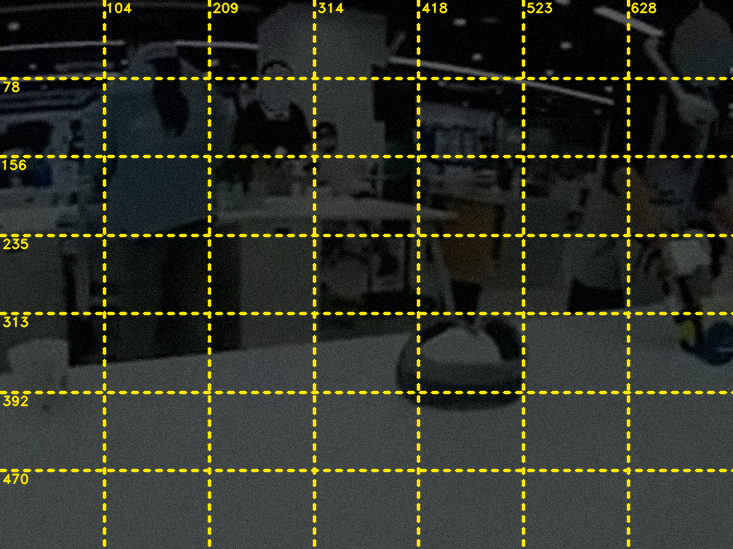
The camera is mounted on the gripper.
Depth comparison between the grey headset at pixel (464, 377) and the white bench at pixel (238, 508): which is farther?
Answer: The grey headset, by depth.
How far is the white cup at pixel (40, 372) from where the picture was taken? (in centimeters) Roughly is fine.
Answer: Approximately 58 cm.
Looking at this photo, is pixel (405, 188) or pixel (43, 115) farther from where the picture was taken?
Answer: That would be pixel (43, 115).
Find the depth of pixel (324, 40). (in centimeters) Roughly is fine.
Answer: The depth is 532 cm.
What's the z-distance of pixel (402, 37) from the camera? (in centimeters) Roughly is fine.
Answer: It's about 554 cm away.
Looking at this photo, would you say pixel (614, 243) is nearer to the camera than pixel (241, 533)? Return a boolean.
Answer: false
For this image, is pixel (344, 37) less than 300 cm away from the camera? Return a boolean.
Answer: false
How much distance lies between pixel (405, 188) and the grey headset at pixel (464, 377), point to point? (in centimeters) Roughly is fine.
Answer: 328 cm
